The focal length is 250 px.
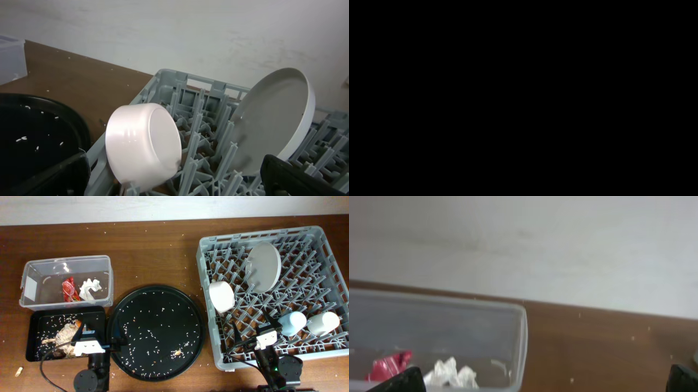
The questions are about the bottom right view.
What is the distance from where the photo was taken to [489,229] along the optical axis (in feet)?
1.955

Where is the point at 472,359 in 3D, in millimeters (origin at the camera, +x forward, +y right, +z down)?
(425, -82, 108)

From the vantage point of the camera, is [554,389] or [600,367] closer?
[554,389]

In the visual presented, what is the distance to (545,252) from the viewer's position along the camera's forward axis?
0.604 metres

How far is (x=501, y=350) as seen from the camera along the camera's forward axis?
16.63 inches

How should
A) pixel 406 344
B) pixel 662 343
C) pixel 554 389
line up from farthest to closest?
pixel 662 343 > pixel 406 344 > pixel 554 389

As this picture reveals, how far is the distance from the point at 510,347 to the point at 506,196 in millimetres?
338

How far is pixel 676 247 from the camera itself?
56.5 centimetres

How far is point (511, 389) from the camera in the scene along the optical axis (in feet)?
0.781

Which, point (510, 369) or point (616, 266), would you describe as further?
point (616, 266)

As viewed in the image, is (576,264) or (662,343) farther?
(576,264)

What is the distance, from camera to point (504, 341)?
0.415 metres

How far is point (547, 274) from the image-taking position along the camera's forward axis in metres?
0.626

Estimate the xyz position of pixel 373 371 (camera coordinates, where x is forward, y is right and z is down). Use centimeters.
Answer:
(36.8, -20.7, 10.7)

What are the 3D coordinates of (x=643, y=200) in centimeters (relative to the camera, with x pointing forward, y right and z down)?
(53.3, 26.9, -21.0)

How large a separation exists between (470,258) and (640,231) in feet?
1.350

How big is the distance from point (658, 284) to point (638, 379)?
0.301 m

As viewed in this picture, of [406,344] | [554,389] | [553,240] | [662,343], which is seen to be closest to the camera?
[554,389]

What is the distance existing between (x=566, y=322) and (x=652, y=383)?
22.1cm

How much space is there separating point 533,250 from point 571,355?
27.1 centimetres

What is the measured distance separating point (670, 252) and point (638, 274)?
90mm

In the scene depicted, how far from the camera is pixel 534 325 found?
53.7cm

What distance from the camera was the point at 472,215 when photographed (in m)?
0.587
